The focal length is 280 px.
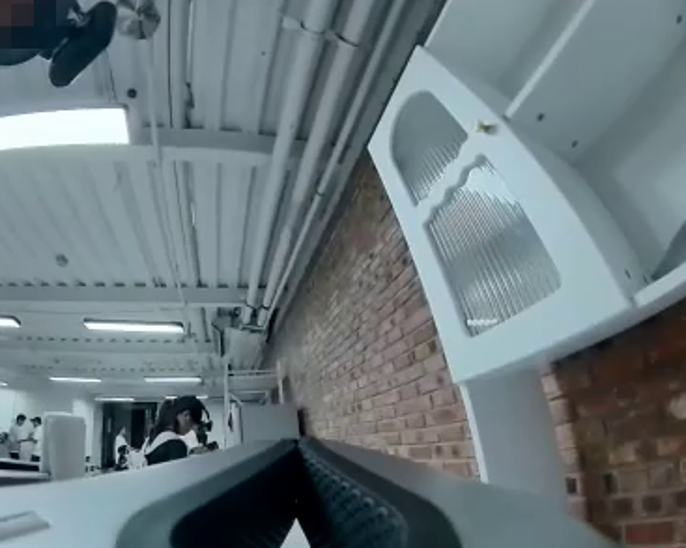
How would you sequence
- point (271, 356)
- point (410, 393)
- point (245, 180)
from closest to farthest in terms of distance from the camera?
point (410, 393) → point (245, 180) → point (271, 356)

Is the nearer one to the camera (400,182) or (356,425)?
(400,182)

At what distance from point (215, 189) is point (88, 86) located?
3.487 feet

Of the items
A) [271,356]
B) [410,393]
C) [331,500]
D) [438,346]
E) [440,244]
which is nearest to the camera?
[331,500]

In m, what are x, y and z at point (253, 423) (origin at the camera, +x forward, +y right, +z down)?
(2.005, -0.700, 1.199)

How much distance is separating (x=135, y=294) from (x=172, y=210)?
136.3cm

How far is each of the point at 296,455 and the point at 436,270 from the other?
476mm

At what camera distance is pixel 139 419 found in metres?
3.61

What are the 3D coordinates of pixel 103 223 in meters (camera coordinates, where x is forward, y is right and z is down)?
(1.848, -1.938, -0.467)

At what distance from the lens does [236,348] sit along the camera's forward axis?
3.67 metres

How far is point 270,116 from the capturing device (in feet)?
5.15

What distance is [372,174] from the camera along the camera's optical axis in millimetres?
1379

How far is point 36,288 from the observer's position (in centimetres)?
213.0

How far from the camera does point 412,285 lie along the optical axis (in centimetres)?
107.6

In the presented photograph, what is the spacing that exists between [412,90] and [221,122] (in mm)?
1361

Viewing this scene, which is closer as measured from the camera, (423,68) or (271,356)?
(423,68)

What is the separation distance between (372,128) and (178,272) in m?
2.30

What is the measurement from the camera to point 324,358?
1856 mm

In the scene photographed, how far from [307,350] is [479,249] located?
1.92m

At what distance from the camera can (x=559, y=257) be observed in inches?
12.45

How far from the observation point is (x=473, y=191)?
1.510 feet

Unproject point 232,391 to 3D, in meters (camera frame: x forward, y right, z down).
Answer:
(2.826, -1.211, 1.309)

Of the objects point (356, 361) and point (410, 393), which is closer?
point (410, 393)
